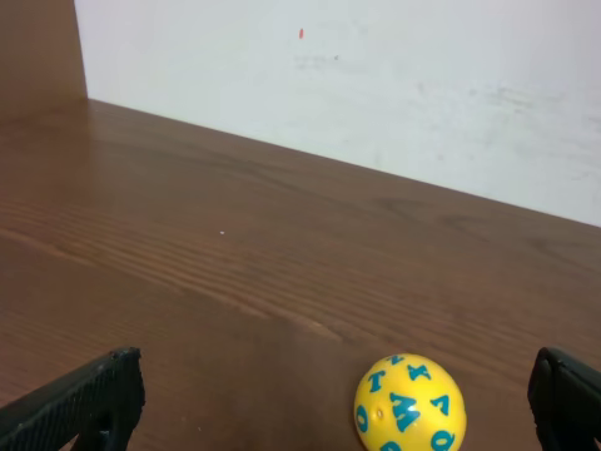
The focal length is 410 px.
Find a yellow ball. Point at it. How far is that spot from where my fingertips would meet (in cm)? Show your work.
Where the fingertips would meet: pixel (327, 370), depth ≈ 9.5 cm
Yellow ball: pixel (410, 414), depth ≈ 21.1 cm
Forward = object depth - fingertip depth = 21.1 - 9.5 = 11.6 cm
Right of the fingertips ≈ 4.2 cm
Down from the fingertips ≈ 6.4 cm
Distance = sqrt(forward^2 + right^2 + down^2) = sqrt(11.6^2 + 4.2^2 + 6.4^2) = 13.9 cm
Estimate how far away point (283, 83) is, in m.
0.584
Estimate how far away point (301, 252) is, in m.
0.413
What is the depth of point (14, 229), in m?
0.365
